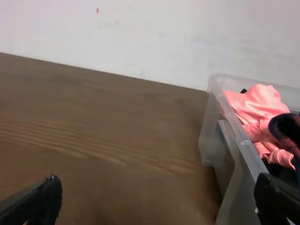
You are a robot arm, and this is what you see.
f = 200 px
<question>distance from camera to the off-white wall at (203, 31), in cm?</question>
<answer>53.9</answer>
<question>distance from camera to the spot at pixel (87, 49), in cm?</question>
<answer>58.7</answer>
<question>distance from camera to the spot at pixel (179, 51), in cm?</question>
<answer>57.1</answer>
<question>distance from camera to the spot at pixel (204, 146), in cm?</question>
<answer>35.8</answer>
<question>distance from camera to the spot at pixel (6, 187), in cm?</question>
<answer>25.8</answer>
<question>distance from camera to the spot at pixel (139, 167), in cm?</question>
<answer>32.1</answer>
